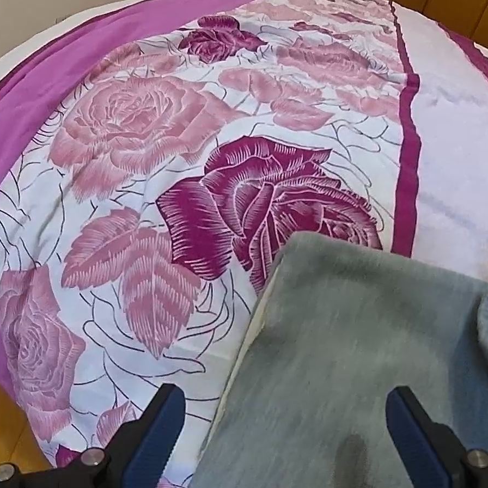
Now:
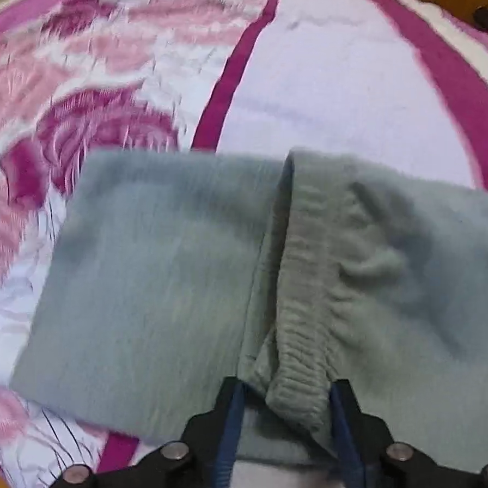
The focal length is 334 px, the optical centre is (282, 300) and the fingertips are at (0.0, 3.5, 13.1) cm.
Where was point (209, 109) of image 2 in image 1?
[400, 203]
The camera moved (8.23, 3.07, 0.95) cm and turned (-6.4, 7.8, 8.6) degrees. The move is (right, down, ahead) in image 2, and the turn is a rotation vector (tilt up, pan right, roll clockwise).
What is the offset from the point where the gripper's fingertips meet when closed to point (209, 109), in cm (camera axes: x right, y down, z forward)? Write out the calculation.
In image 1: (400, 203)
Lens distortion: too large to triangulate
Depth by eye ≈ 18.4 cm
Right of the camera ≈ -4.6 cm
Down from the camera ≈ -12.2 cm
Offset = (right, down, depth) − fingertips = (-4.6, -12.2, 18.4) − (0.0, 3.5, 13.1) = (-4.6, -15.7, 5.3) cm
Between the fingers? no
